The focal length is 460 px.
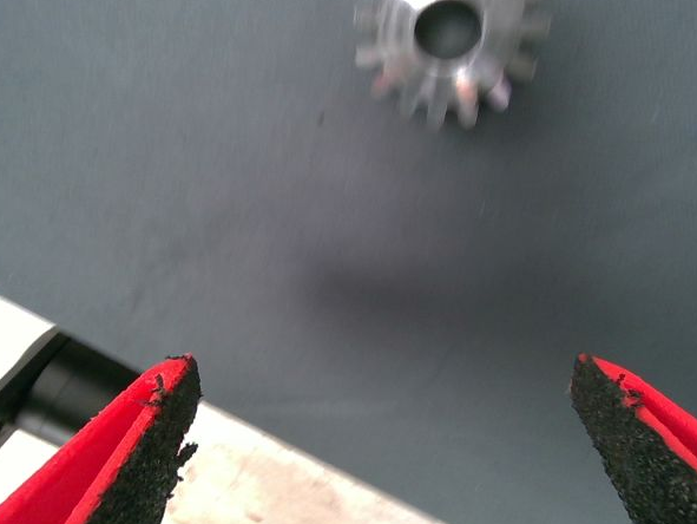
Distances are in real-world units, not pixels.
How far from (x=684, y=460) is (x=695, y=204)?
9.5 cm

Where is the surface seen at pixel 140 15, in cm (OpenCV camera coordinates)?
(-5.9, -7.0, 12.8)

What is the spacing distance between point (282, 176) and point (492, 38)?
73 millimetres

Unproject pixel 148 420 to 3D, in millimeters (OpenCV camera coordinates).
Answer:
(-33, 26, 74)

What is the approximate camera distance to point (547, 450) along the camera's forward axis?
0.195 m

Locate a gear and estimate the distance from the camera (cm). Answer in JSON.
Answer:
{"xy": [452, 46], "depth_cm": 11.7}

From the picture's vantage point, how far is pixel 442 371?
0.181 metres

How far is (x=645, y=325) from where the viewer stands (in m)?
0.155

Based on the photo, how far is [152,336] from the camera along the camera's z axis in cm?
19.5

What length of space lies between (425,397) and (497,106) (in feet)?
0.389

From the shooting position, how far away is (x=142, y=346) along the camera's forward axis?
0.199 m

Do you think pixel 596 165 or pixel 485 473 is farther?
pixel 485 473

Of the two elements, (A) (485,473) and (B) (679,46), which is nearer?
(B) (679,46)

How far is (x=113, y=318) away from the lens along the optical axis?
0.631ft

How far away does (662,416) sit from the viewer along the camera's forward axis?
7.7cm

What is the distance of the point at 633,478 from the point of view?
0.078 m

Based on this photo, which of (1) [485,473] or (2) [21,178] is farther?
(1) [485,473]

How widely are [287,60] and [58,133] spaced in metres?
0.084
